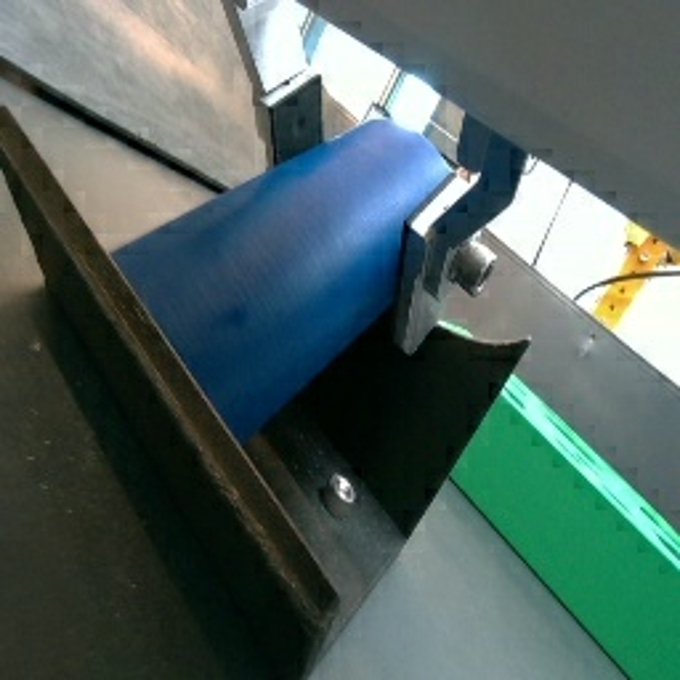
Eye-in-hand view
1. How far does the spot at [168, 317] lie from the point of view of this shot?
Estimated at 0.087 metres.
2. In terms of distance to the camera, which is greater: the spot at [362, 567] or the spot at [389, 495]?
The spot at [389, 495] is deeper.
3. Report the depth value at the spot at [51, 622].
Its depth is about 0.069 metres.
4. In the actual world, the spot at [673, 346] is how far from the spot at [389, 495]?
Estimated: 2.354 metres.
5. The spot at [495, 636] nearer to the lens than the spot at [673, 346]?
Yep.
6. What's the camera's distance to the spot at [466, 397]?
Depth: 0.143 metres.
